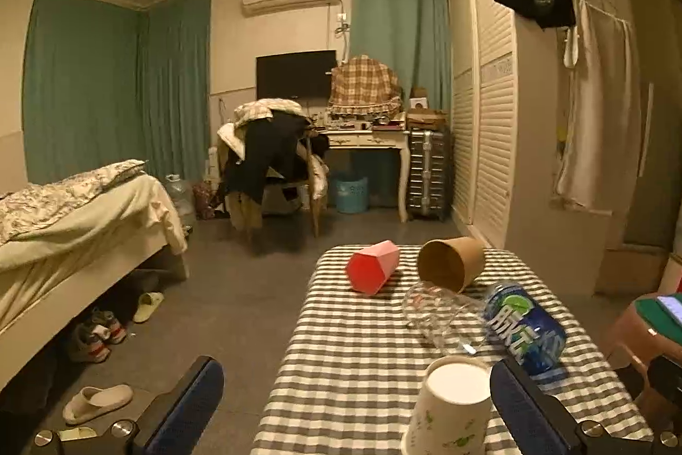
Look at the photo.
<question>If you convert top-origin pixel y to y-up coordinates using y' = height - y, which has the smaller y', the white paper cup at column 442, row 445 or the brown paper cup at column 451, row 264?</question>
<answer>the white paper cup</answer>
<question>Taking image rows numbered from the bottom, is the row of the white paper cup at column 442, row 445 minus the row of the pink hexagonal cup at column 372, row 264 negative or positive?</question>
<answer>negative</answer>
